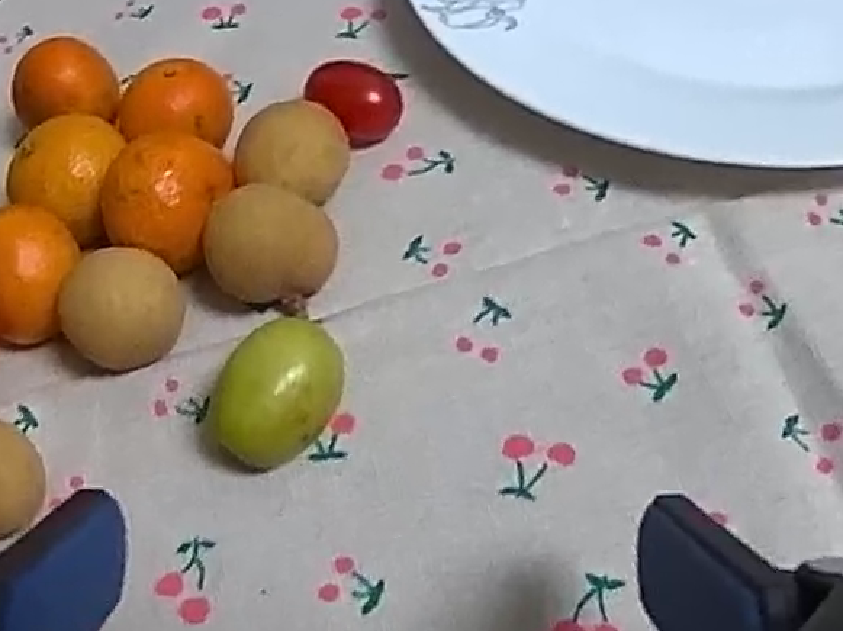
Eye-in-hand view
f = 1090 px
Which side should I shove the green fruit at (276, 398) from, right or left, so it slides out of the frame across the more distant side edge?
A. left B. right
A

Pushing the green fruit at (276, 398) from its right side in the image, would it travel toward the middle or the edge of the photo?
A. the middle B. the edge
B

In image coordinates where y increases downward, which object has the bigger y value: the green fruit at (276, 398) or the small red tomato at (364, 96)?
A. the small red tomato B. the green fruit
B

